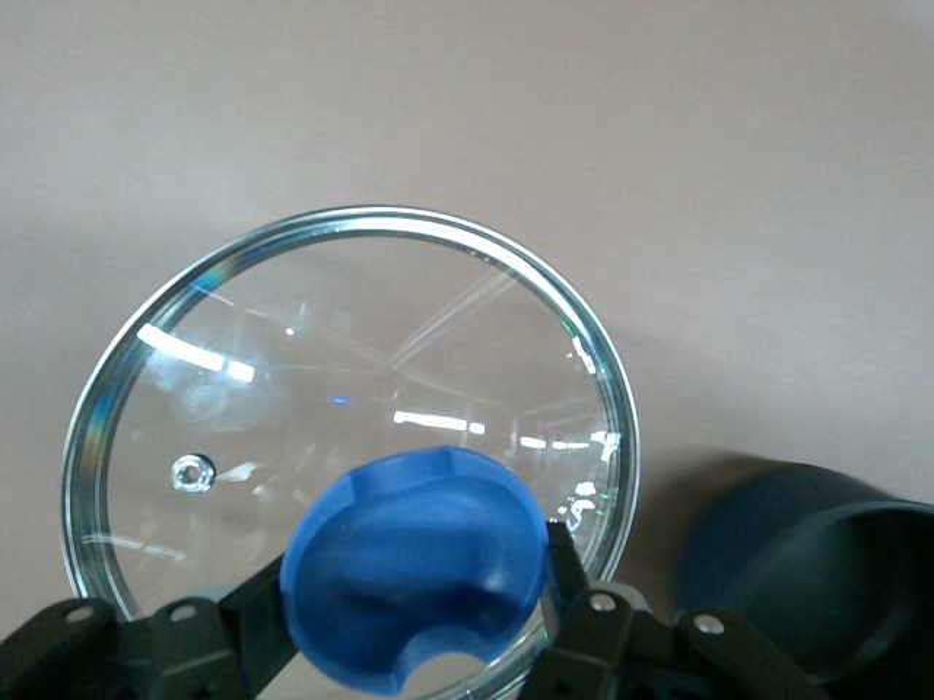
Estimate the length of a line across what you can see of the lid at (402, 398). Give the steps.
Real span ≈ 18.1 cm
Edge pixels: (70, 428), (625, 379)
Span in the image = sqrt((625 - 70)^2 + (428 - 379)^2) = 557 px
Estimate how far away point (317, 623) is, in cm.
12.3
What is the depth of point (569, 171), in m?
0.350
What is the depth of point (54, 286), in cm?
35.6
